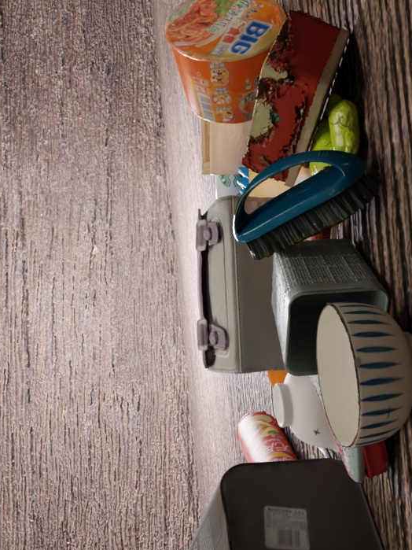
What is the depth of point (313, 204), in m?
0.621
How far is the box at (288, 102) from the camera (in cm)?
71.2
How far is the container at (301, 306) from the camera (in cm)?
67.9
